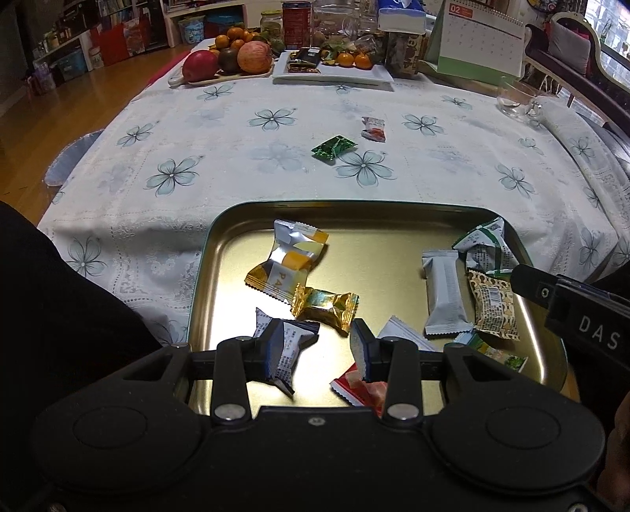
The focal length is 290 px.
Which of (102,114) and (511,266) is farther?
(102,114)

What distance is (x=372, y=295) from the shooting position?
0.256 m

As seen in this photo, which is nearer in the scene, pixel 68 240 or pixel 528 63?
pixel 68 240

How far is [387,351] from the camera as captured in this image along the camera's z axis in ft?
0.342

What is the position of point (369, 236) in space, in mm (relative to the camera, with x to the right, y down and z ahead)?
(52, -21, 293)

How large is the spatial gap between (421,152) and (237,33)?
617 mm

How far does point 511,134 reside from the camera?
47.4 cm

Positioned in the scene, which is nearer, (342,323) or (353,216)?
(342,323)

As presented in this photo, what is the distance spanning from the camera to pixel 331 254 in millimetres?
280

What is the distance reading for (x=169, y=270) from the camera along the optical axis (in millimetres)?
317

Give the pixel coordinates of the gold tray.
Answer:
[377, 220]

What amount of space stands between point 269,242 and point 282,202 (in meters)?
0.041

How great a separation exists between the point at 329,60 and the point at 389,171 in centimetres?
43.4

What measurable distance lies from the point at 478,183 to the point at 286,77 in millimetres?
433

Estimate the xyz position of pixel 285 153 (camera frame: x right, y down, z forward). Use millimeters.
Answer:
(-45, -142, 382)

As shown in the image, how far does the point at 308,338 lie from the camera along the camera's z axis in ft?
0.726

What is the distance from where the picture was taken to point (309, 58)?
0.577 m

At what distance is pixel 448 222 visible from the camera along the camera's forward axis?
0.974 feet
